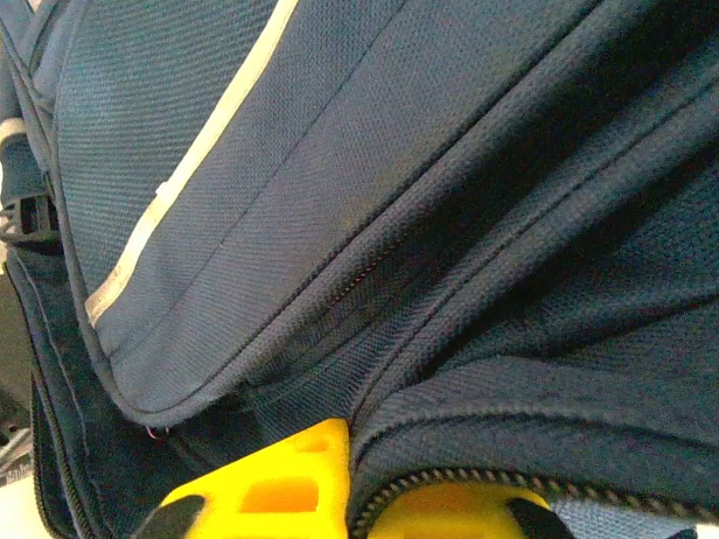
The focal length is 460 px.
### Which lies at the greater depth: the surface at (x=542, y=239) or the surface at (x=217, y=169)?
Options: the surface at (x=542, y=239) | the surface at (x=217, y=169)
the surface at (x=217, y=169)

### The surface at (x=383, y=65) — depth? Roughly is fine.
3 in

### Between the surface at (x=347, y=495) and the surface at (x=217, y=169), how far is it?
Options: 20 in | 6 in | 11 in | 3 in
3 in

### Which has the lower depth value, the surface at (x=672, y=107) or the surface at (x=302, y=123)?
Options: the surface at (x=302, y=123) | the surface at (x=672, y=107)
the surface at (x=672, y=107)

